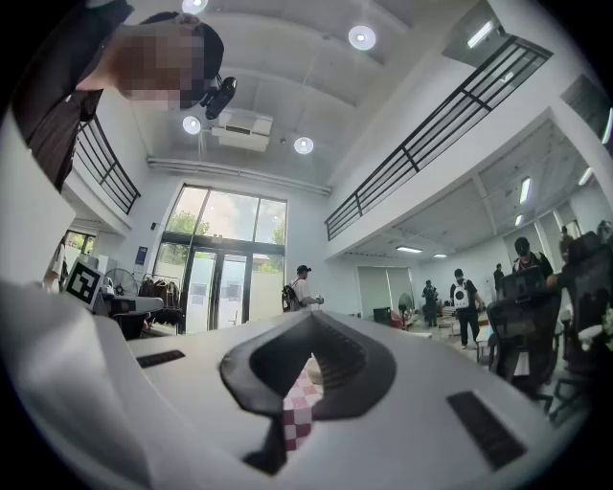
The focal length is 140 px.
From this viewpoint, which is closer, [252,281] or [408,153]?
[408,153]

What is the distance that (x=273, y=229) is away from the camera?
4.395m

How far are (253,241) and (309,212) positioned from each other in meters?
2.052

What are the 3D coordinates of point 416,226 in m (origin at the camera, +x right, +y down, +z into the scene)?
(2.487, -0.359, 2.973)

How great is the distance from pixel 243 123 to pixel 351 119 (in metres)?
3.086

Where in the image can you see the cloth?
(299, 416)

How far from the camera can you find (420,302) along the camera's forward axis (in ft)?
17.637

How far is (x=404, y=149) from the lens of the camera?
6.912 ft

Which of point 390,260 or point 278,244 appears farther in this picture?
point 390,260

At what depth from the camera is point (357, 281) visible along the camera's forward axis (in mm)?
4481

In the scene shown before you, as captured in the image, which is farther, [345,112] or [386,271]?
[386,271]

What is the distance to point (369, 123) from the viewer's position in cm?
297.4

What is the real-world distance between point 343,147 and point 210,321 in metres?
6.080

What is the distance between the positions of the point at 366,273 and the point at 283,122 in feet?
18.332

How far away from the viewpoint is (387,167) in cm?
262.6

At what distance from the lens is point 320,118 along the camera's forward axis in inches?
139.17

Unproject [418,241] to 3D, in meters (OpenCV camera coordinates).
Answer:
(3.217, 0.005, 3.769)

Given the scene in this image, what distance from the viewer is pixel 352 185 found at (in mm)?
3705
